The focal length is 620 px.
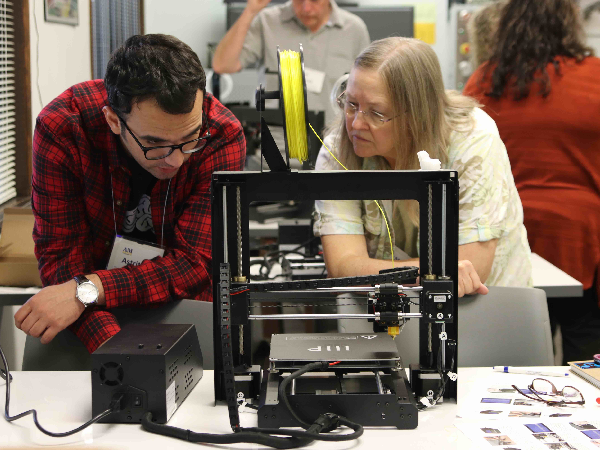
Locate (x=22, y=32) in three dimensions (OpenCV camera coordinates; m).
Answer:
(-1.11, -0.77, 2.50)

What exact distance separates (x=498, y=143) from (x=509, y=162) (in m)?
0.07

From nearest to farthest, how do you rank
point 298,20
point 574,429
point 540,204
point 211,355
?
point 574,429
point 211,355
point 540,204
point 298,20

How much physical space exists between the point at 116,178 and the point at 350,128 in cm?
63

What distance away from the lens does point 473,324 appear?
147 cm

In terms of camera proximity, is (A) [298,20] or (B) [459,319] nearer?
(B) [459,319]

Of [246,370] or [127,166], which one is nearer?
[246,370]

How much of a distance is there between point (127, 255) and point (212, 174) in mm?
662

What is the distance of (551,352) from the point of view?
150 cm

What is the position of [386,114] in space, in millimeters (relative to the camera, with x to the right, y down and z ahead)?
(223, -285, 1596)

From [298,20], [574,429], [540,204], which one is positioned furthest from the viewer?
[298,20]

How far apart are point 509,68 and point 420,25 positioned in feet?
11.5

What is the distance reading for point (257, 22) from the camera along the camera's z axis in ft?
11.8

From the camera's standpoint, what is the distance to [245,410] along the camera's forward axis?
1.11 metres

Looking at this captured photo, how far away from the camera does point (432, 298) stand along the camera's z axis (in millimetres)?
1099

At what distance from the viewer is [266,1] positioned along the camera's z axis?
334cm

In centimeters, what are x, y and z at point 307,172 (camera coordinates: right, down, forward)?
(1, -9, 111)

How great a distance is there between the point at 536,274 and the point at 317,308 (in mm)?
823

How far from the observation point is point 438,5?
216 inches

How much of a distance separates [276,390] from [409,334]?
18.5 inches

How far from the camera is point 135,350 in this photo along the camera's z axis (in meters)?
1.07

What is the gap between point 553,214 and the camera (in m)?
2.24

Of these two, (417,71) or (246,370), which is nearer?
(246,370)
